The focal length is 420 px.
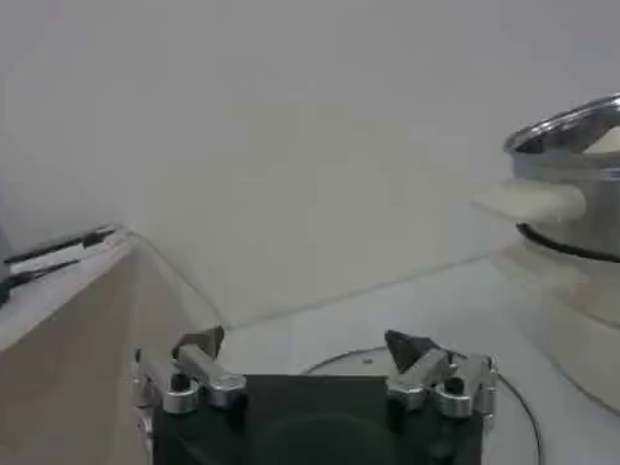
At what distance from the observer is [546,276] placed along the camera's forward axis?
0.330 m

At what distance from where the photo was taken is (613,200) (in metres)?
0.274

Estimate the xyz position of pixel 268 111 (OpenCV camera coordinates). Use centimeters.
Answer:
(-6.4, -18.4, 63.5)

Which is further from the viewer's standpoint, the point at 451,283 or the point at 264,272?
the point at 264,272

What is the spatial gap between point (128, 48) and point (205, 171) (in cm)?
21.4

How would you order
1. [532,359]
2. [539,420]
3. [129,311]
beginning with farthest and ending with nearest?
1. [129,311]
2. [532,359]
3. [539,420]

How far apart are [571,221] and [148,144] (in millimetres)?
579

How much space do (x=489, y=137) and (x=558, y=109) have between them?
4.06 inches

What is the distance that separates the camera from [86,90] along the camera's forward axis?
62.9cm

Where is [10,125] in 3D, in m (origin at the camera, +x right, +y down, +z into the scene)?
(-0.487, -0.174, 0.646)

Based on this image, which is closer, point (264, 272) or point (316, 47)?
point (316, 47)

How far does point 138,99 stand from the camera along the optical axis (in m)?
0.632

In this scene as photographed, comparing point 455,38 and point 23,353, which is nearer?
point 455,38

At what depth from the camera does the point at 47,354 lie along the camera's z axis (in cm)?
75.2

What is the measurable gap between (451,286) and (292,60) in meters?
0.411

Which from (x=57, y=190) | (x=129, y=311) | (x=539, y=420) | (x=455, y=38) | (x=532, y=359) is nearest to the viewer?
(x=539, y=420)

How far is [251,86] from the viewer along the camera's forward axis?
0.625 metres

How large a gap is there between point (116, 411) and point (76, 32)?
680 mm

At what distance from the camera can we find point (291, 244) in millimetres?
695

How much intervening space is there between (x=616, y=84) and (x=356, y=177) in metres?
0.389

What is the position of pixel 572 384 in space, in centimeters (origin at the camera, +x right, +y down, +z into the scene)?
(24.0, 13.9, 39.3)

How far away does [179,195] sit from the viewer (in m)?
0.675

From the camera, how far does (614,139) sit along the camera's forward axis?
1.311ft
